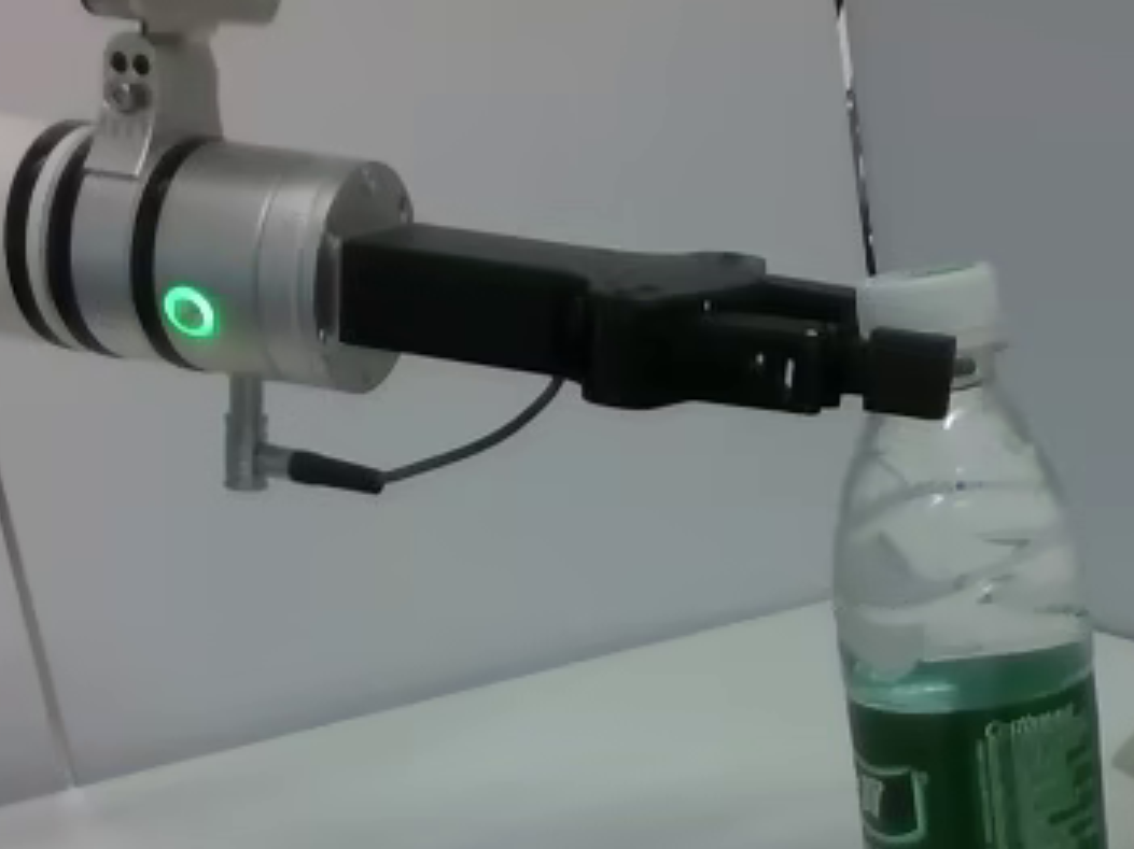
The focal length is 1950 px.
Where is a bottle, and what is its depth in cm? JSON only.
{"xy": [964, 627], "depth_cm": 44.1}
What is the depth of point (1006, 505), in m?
0.44
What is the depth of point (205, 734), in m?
0.85
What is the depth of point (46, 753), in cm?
82.2
